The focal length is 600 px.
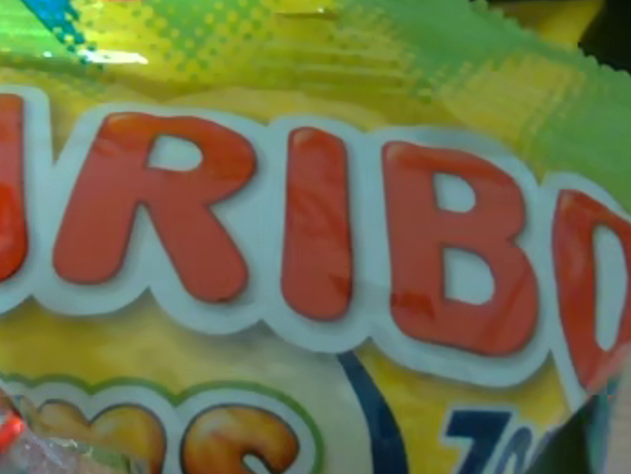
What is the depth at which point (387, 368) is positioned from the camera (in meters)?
0.069

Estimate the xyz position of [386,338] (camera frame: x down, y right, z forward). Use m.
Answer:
(0.012, 0.008, 0.070)

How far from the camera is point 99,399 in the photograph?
66mm

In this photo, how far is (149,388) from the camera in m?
0.066

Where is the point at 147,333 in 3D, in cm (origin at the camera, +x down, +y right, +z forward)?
(1.1, -1.9, 6.7)

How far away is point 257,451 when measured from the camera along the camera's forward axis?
6.5 centimetres

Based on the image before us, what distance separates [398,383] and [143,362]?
0.029m

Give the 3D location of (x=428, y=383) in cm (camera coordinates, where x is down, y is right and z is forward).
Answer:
(1.7, 1.3, 7.0)

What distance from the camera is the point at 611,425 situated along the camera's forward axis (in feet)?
0.652

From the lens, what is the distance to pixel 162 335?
0.067 meters

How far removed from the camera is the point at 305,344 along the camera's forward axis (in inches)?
2.68

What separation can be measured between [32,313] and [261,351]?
2.7 cm

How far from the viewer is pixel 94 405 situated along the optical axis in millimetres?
66

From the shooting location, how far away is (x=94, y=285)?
0.221ft

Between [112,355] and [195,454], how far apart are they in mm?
15
